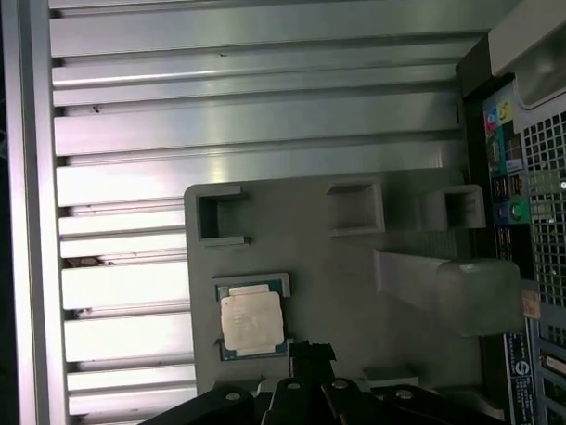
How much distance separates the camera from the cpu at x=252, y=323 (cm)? 26.1 centimetres
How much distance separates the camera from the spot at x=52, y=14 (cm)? 29.7 centimetres
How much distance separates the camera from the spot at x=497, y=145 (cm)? 25.9 centimetres
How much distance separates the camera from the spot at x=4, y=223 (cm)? 108.9 centimetres
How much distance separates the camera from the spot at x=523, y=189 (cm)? 23.6 centimetres
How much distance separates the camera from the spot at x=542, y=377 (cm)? 25.3 centimetres
